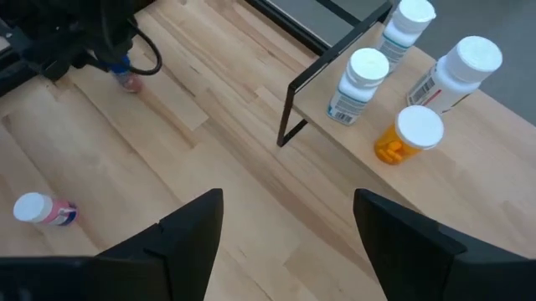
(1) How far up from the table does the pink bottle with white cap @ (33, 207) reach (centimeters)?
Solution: Approx. 7.9 centimeters
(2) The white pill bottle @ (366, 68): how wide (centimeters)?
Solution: Approx. 3.6 centimeters
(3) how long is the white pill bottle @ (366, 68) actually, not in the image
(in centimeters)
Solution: Approx. 8.9 centimeters
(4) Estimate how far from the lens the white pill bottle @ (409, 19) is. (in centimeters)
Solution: Approx. 29.3 centimeters
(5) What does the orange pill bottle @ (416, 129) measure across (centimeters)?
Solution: Approx. 4.2 centimeters
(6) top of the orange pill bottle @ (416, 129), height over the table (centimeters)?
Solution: Approx. 21.4 centimeters
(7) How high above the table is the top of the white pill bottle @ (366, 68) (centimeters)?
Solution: Approx. 23.2 centimeters
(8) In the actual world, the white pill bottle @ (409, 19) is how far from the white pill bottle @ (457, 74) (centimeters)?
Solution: Approx. 7.9 centimeters
